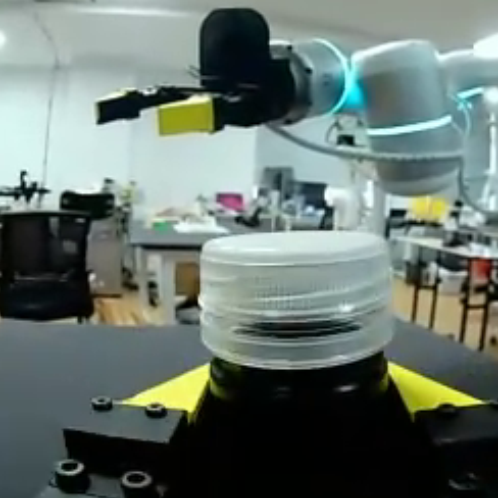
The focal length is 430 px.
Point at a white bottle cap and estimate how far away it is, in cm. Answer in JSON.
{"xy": [299, 299], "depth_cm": 8.3}
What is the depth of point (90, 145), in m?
3.372
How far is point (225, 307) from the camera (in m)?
0.086
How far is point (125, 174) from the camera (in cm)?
347.4
